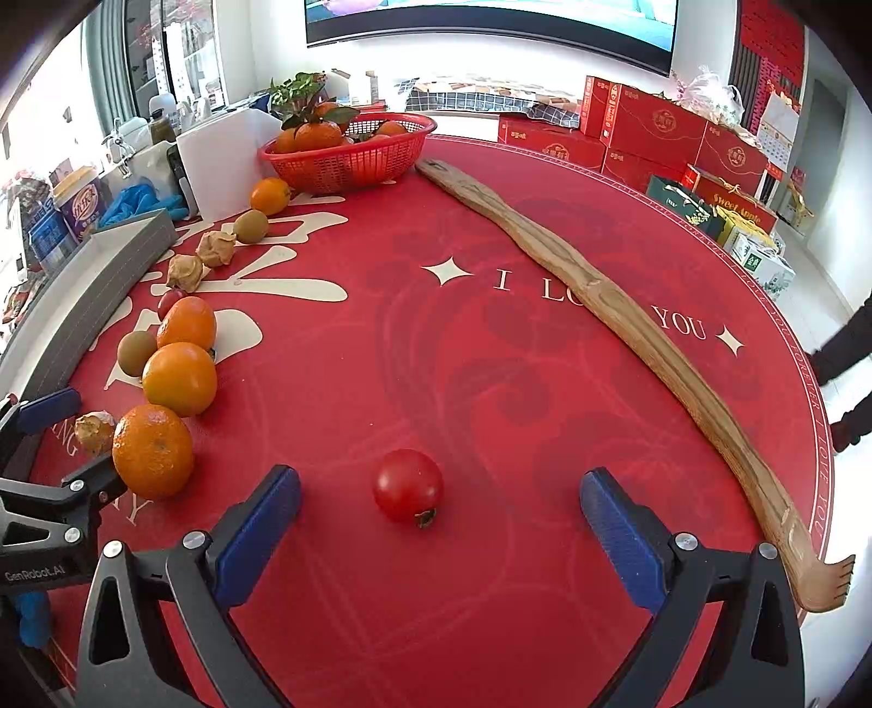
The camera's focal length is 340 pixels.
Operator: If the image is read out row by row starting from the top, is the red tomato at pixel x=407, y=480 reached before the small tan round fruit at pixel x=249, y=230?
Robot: No
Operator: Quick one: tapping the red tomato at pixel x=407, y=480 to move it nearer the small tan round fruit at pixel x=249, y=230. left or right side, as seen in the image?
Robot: Right
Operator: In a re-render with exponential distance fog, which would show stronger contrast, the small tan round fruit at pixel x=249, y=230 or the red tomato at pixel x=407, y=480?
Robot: The red tomato
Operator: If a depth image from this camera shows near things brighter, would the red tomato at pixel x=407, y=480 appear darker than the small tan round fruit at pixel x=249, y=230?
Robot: No
